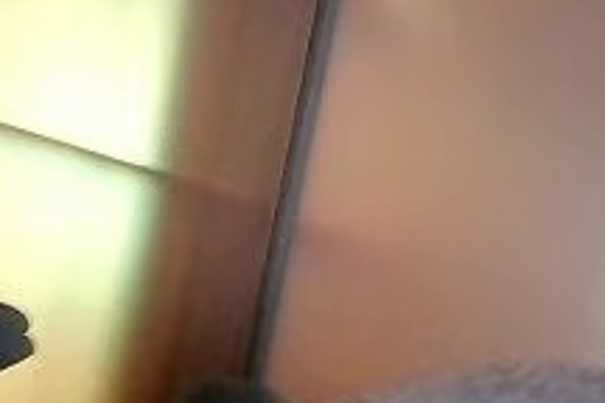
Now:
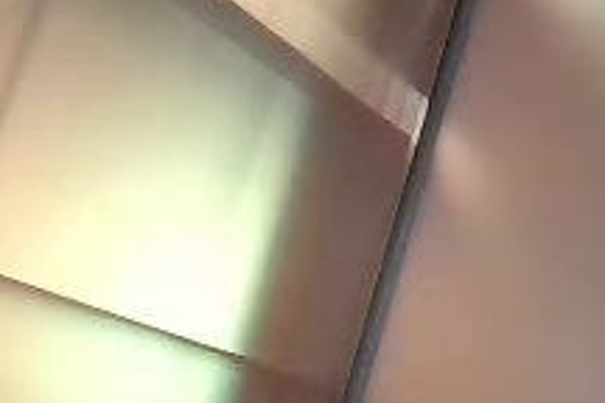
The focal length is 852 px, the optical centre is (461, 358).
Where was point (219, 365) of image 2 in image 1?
[137, 181]
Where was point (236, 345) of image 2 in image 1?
[152, 157]
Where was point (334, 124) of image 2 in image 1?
out of view
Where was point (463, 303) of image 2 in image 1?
[398, 104]
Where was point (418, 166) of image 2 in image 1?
out of view
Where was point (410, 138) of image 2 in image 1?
out of view
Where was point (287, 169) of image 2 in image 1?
out of view
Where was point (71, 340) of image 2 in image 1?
out of view
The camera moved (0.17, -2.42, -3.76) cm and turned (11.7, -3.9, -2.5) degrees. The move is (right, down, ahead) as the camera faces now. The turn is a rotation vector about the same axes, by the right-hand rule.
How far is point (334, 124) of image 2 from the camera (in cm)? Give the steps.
Match in image 1: out of view, so can't triangulate
Depth by eye ≈ 129.0 cm
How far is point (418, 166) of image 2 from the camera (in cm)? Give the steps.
Match in image 1: out of view, so can't triangulate
Depth by eye ≈ 140.3 cm
